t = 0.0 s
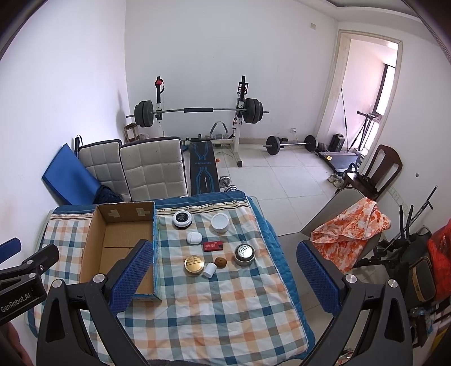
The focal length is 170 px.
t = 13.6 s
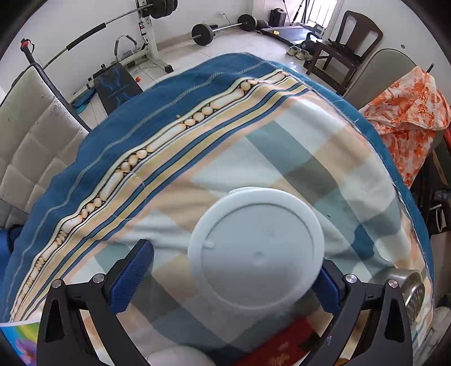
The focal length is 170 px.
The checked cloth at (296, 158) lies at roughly 10.0cm from the camera.
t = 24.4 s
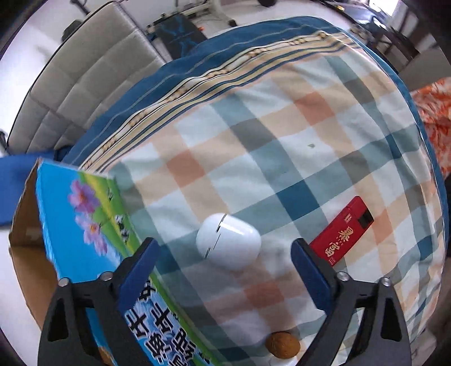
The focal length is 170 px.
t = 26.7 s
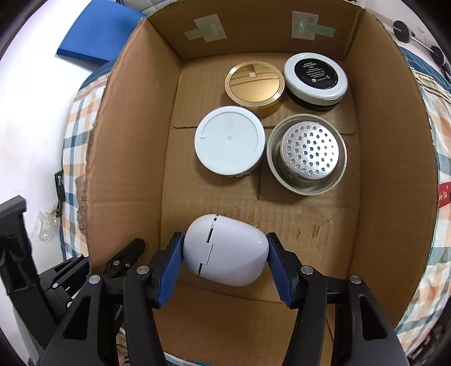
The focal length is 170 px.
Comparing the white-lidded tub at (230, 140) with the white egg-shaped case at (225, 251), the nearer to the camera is the white egg-shaped case.
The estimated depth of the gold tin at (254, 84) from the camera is 15.4cm.
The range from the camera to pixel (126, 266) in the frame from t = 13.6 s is 7.1cm.
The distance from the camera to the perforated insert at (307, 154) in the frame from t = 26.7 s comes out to 11.9cm.
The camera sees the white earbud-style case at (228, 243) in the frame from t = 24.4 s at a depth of 14.5cm.
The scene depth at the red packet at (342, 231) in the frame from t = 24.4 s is 12.8cm.
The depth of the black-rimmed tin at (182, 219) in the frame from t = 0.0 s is 65.9cm.
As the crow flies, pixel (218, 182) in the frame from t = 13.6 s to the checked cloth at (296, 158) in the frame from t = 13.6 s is 5.0cm.
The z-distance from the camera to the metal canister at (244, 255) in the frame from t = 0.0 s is 54.2cm.
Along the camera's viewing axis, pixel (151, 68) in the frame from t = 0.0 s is 166.9cm out.
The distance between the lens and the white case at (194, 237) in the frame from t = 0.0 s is 61.5cm.
